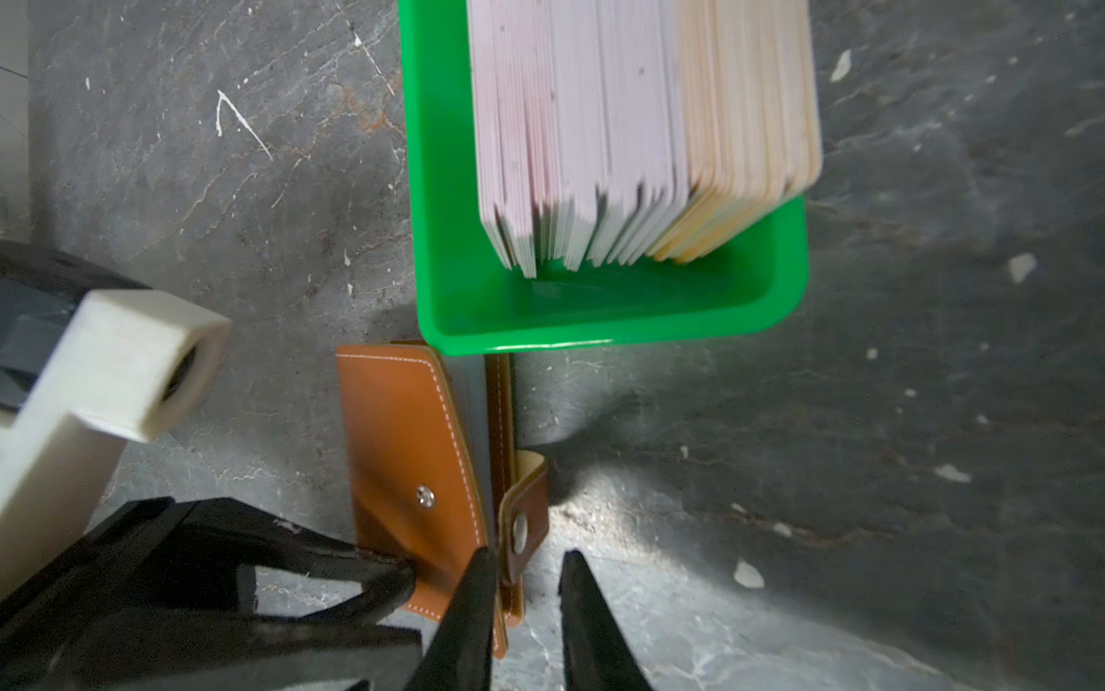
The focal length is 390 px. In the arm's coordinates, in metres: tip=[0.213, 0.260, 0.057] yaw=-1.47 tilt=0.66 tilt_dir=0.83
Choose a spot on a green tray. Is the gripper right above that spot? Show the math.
Green tray: at (597, 334)
Spot straight below the gripper: (585, 500)
Offset right in the picture ~ 0.016 m
Offset up in the picture ~ 0.054 m
Picture right, in the arm's axes = (cos(yaw), sin(yaw)) = (cos(-1.47), sin(-1.47)) = (0.101, -0.995)
Picture up, in the arm's axes = (-sin(yaw), cos(yaw)) = (0.995, 0.101)
Move = offset right * picture right + offset up * picture up = 0.016 * (0.101, -0.995) + 0.054 * (0.995, 0.101) = (0.055, -0.010) m
New position = tip + move = (0.213, 0.260) + (0.055, -0.010) = (0.268, 0.250) m
Length of the move = sqrt(0.055**2 + (-0.010)**2) = 0.056 m
Lined up (within 0.02 m)? 0.056 >= 0.02, so no
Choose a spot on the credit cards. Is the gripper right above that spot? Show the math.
Credit cards: at (646, 120)
Spot straight below the gripper: (585, 500)
Offset right in the picture ~ 0.030 m
Offset up in the picture ~ 0.091 m
Picture right, in the arm's axes = (cos(yaw), sin(yaw)) = (cos(-1.47), sin(-1.47)) = (0.101, -0.995)
Picture up, in the arm's axes = (-sin(yaw), cos(yaw)) = (0.995, 0.101)
Move = offset right * picture right + offset up * picture up = 0.030 * (0.101, -0.995) + 0.091 * (0.995, 0.101) = (0.094, -0.021) m
New position = tip + move = (0.213, 0.260) + (0.094, -0.021) = (0.307, 0.239) m
Length of the move = sqrt(0.094**2 + (-0.021)**2) = 0.096 m
Lined up (within 0.02 m)? 0.096 >= 0.02, so no
